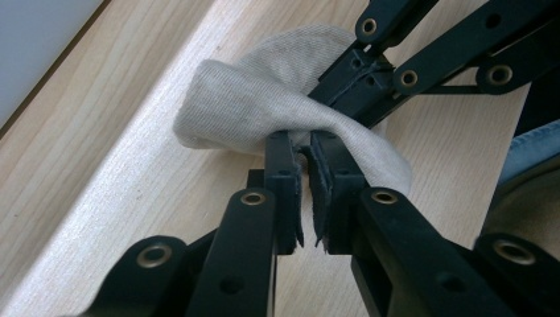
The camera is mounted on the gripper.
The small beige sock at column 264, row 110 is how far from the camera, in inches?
3.3 in or so.
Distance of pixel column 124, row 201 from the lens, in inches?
5.0 in from the camera.
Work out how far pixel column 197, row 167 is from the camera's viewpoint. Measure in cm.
Depth: 13.3 cm.
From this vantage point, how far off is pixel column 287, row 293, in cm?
12.5 cm or so.
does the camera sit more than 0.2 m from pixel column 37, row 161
nope
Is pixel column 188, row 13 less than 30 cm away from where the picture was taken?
yep
